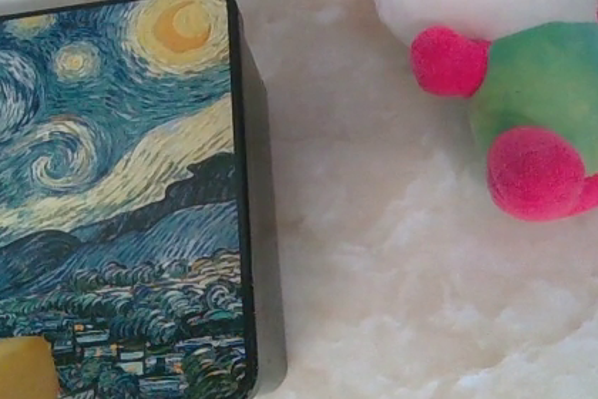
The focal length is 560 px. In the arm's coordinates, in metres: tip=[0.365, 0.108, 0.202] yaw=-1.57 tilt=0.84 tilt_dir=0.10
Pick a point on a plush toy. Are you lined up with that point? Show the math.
Plush toy: at (527, 20)
Where the gripper would land if lowered straight down: (371, 375)
Offset right in the image ≈ 0.079 m
Offset up in the image ≈ 0.149 m
Image right, in the arm's axes = (cos(yaw), sin(yaw)) = (cos(-1.57), sin(-1.57)) = (0.001, -1.000)
Image up, in the arm's axes = (-sin(yaw), cos(yaw)) = (1.000, 0.001)
Move = offset right × image right + offset up × image up = 0.079 × (0.001, -1.000) + 0.149 × (1.000, 0.001) = (0.149, -0.079) m
New position = tip + move = (0.365, 0.108) + (0.149, -0.079) = (0.514, 0.029) m
Distance to move = √(0.149² + (-0.079)²) = 0.169 m
Lined up (within 0.02 m)? 0.169 ≥ 0.02, so no
